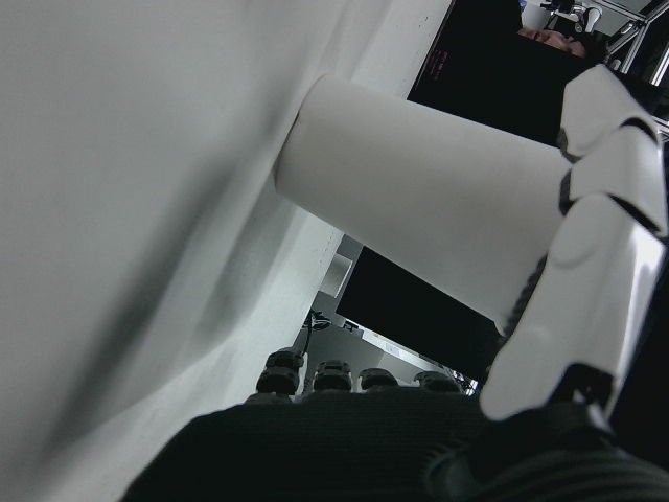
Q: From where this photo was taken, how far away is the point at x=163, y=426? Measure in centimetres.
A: 19.0 centimetres.
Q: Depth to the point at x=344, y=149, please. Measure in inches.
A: 6.7 inches.
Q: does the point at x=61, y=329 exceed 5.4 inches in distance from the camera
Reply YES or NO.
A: NO.
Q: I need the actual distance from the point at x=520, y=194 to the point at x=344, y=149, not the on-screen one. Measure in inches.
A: 2.4 inches.
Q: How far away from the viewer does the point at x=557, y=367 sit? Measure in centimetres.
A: 7.4 centimetres.
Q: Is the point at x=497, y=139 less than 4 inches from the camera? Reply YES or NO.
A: NO.
